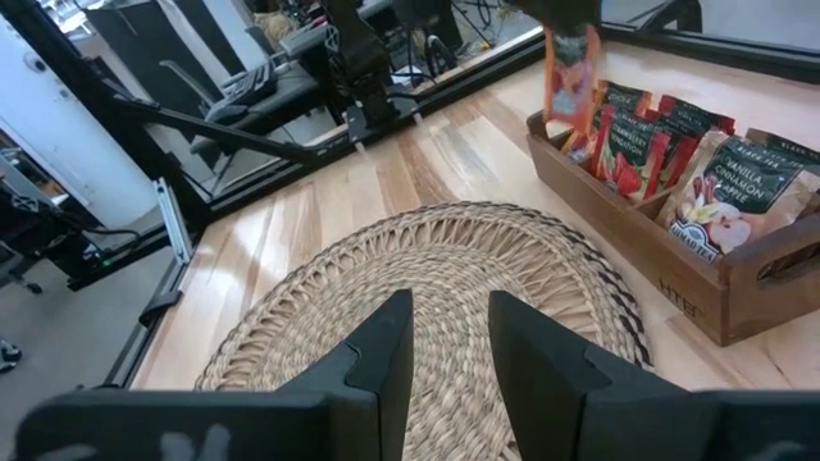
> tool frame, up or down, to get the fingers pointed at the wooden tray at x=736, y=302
down
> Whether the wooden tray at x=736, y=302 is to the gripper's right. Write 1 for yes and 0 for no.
1
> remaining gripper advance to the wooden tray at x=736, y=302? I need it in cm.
about 8.2 cm
